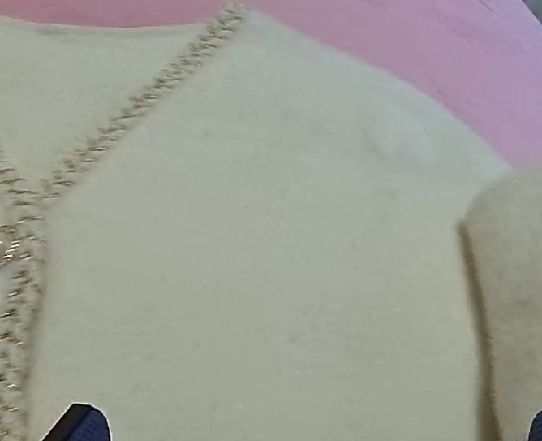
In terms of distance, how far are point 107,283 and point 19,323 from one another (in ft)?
0.14

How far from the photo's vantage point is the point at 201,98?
0.916 ft

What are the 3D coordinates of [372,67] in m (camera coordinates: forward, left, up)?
(0.329, -0.067, 0.105)

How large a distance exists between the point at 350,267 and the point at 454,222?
7.5 centimetres

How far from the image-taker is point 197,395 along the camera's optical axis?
18.6 cm

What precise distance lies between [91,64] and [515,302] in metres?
0.27

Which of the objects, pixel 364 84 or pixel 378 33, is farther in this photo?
pixel 378 33

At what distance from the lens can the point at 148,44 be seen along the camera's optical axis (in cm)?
30.0

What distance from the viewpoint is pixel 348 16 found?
380mm

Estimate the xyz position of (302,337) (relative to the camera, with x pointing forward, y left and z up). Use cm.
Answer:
(21.1, -1.3, -5.0)

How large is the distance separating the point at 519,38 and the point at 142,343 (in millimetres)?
478

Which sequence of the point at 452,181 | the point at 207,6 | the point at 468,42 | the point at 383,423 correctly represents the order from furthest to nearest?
the point at 468,42 → the point at 207,6 → the point at 452,181 → the point at 383,423

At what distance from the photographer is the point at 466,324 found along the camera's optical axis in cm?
23.3

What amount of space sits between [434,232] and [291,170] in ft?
0.27

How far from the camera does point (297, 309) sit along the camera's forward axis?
0.716 feet

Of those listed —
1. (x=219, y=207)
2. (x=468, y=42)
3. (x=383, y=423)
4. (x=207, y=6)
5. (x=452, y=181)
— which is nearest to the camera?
(x=383, y=423)

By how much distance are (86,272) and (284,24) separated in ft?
0.74

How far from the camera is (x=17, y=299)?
18.7 centimetres

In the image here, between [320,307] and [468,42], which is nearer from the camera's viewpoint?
[320,307]

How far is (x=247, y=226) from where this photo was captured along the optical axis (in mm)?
237

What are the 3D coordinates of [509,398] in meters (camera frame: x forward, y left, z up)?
(0.191, -0.103, -0.076)

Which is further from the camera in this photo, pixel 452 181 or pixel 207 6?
pixel 207 6

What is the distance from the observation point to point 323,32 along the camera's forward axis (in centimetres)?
35.8
